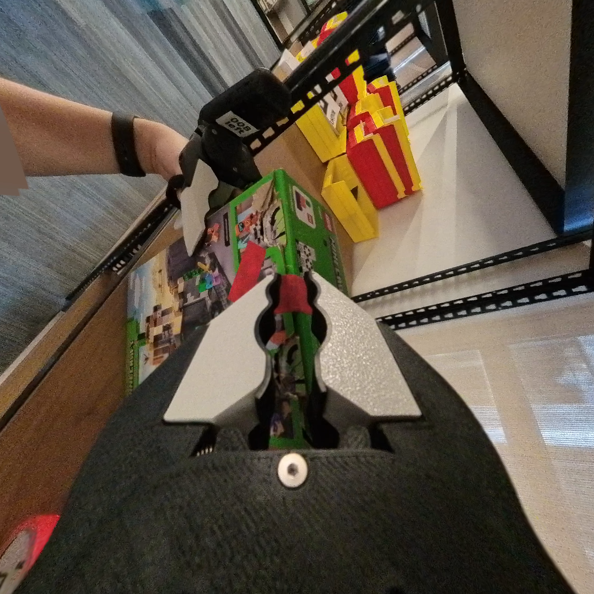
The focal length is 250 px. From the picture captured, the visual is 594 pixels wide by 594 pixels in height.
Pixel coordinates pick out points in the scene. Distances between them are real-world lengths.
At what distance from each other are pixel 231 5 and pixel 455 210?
4.624 m

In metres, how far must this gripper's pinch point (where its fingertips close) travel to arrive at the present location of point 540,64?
0.817

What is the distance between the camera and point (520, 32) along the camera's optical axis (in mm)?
574

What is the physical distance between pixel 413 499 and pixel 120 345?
352 millimetres

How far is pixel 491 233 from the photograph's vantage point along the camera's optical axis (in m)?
0.716

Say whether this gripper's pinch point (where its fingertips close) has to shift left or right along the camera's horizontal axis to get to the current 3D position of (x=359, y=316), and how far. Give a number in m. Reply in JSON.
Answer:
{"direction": "right", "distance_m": 0.026}

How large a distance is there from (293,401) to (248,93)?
0.269 metres

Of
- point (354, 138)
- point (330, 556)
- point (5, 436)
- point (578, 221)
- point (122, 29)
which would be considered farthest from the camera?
point (122, 29)

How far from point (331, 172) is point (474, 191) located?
1.617 feet

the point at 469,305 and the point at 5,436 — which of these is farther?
the point at 469,305

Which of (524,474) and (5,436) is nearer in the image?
(5,436)

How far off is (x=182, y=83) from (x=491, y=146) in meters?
2.541

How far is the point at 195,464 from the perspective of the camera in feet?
0.168

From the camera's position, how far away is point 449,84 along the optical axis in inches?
49.67

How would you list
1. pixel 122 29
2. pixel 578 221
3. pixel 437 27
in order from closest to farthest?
pixel 578 221 → pixel 437 27 → pixel 122 29

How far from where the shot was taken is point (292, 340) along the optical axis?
0.513 ft

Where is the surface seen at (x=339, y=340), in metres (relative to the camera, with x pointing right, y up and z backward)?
(0.015, -0.015, -0.087)

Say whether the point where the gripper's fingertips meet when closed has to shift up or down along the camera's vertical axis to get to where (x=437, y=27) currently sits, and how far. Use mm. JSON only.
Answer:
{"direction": "up", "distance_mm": 1523}

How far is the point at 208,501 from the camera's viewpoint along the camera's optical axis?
0.151 ft

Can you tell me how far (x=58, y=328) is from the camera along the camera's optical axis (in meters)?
0.653

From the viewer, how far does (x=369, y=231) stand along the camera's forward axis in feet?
3.294

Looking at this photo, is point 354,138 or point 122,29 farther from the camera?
point 122,29

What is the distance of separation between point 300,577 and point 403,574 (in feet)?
0.052

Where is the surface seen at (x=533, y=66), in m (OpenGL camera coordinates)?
(0.543, 0.530, -0.572)

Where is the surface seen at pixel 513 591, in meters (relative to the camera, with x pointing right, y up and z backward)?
(0.032, -0.043, -0.036)

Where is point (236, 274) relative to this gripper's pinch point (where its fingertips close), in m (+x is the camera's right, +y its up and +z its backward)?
(-0.047, 0.004, -0.045)

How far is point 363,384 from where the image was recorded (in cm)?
7.2
